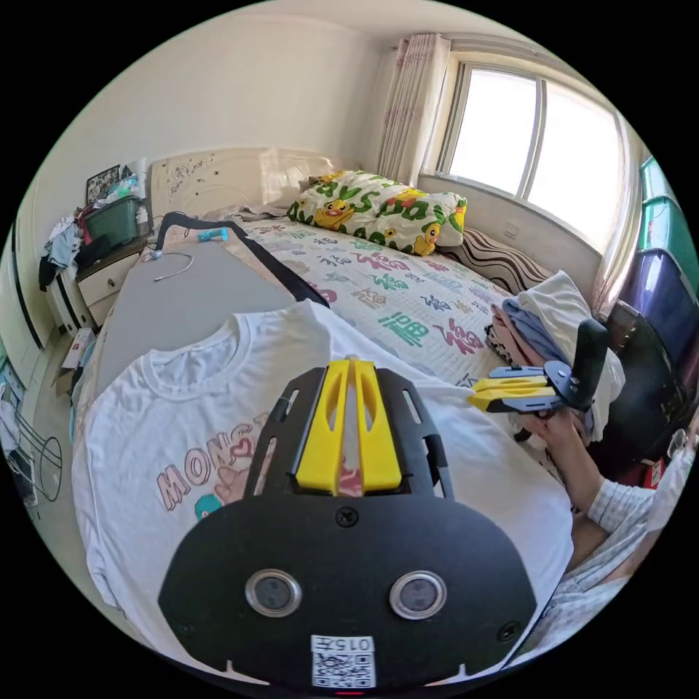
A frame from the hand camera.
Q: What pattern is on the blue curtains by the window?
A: The curtains are pale pinkish-white, not blue.
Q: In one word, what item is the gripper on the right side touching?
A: Shirt
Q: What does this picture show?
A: A bedroom seen through a fisheye lens, with a printed shirt laid out beside a bed, two grippers with yellow fingers, a pile of clothes and a bright window.
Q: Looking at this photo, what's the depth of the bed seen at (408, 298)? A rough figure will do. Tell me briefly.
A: Looks like 59 centimetres.
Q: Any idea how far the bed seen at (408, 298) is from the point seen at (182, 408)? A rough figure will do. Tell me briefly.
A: About 61 centimetres.
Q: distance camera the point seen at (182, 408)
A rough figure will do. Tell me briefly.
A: Somewhere near 23 centimetres.
